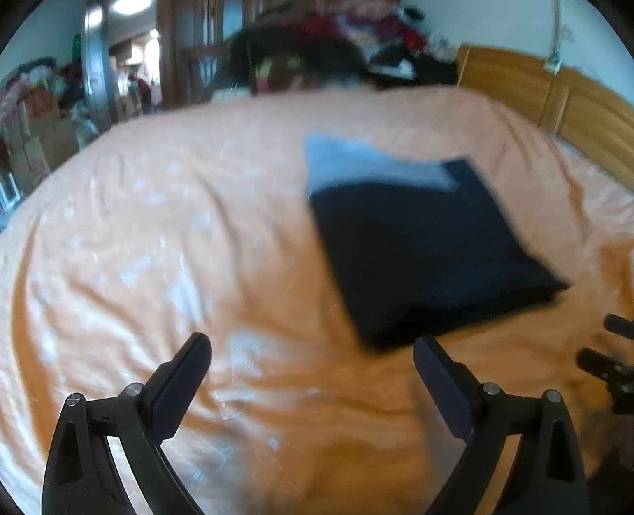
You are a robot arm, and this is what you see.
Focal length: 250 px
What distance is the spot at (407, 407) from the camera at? 13.1 cm
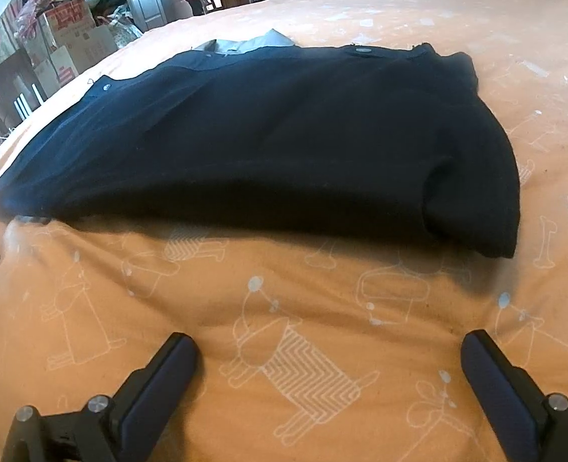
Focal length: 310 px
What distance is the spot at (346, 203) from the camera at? 12.3 cm
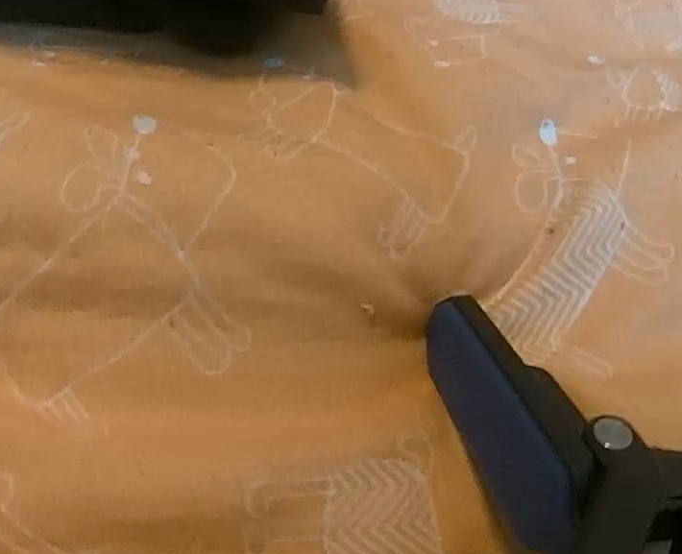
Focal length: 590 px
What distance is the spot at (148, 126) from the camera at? 12.0 cm
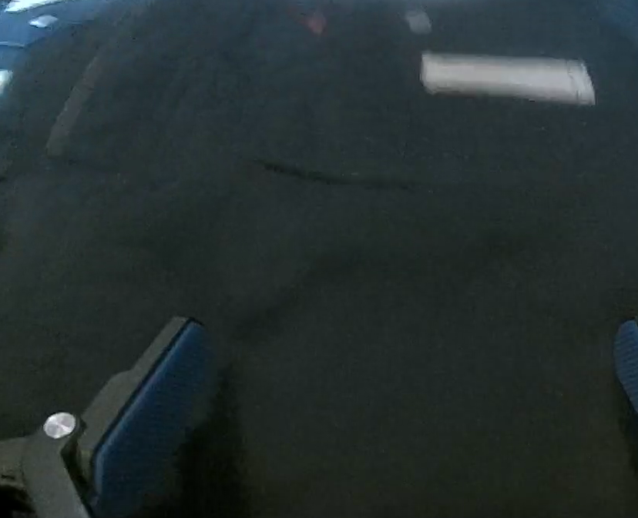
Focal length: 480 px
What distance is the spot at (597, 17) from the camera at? 19.7 cm
